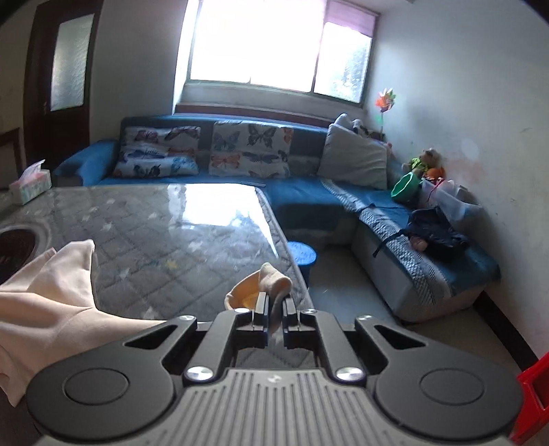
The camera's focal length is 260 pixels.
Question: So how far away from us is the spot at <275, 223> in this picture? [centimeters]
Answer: 51 cm

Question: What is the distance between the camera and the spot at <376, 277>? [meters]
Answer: 1.39 m

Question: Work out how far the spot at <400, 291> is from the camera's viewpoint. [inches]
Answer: 46 in

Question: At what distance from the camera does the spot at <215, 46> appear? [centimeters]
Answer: 208 cm

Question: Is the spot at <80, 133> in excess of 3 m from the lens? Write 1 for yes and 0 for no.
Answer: 0

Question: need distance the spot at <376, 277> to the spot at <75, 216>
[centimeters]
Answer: 144 cm

